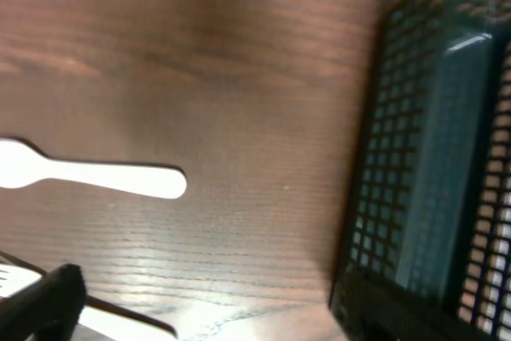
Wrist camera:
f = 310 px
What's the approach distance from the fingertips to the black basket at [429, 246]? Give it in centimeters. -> 13.2 centimeters
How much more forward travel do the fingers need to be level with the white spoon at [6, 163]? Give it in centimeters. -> 13.9 centimeters
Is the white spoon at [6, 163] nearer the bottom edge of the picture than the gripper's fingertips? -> no
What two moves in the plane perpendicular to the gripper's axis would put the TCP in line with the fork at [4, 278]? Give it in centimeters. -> left: 15.7 centimeters, down: 10.3 centimeters
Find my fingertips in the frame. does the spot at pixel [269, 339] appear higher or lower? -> lower
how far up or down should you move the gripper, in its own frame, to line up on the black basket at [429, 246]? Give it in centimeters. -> down: 9.6 centimeters
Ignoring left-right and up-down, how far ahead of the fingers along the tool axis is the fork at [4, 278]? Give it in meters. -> 0.103 meters
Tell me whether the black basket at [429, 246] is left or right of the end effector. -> right
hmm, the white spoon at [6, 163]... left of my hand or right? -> left
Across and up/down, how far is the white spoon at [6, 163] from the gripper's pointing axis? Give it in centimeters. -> left: 15.3 centimeters, down: 2.4 centimeters
